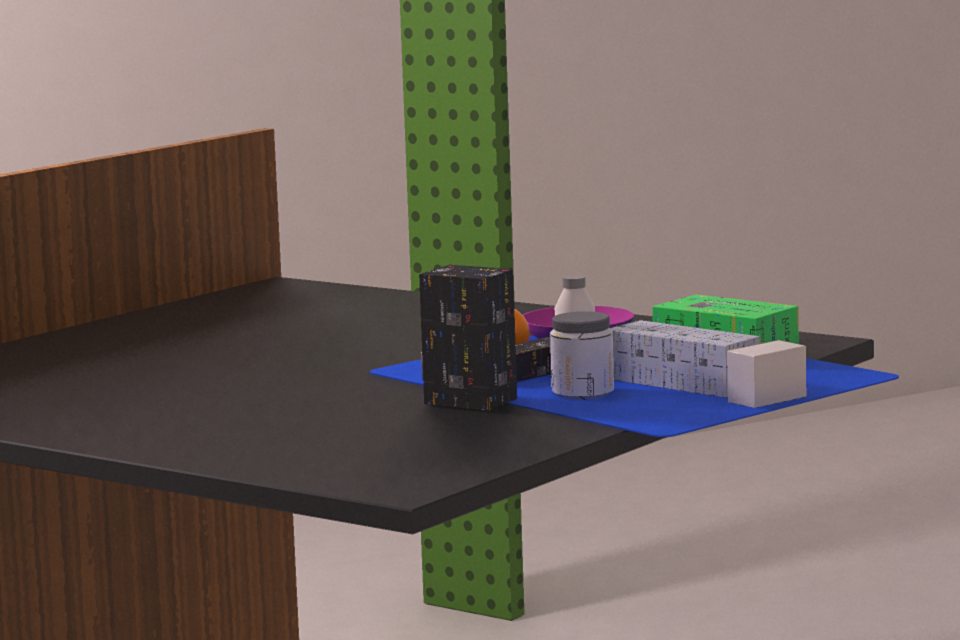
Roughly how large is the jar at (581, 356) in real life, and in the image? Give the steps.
Physical size ~ 10.9 cm
Edge pixels: (580, 312), (583, 399)
Size in the image = sqrt((583 - 580)**2 + (399 - 312)**2) = 87 px
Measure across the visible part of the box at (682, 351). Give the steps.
Physical size ~ 8.2 cm
Edge pixels: (677, 389), (686, 327)
Size in the image = sqrt((686 - 677)**2 + (389 - 327)**2) = 63 px
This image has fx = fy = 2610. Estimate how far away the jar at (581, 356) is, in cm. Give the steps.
Depth = focal length * physical size / size in the image = 2610 * 10.9 / 87 = 327.0 cm
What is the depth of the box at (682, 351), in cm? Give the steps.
Depth = focal length * physical size / size in the image = 2610 * 8.2 / 63 = 339.7 cm
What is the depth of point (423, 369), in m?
3.267
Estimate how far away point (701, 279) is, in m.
6.339
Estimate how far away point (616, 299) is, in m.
6.222
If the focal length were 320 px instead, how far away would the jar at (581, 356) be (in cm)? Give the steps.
Depth = focal length * physical size / size in the image = 320 * 10.9 / 87 = 40.1 cm
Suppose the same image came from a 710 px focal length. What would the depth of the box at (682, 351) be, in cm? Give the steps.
Depth = focal length * physical size / size in the image = 710 * 8.2 / 63 = 92.4 cm
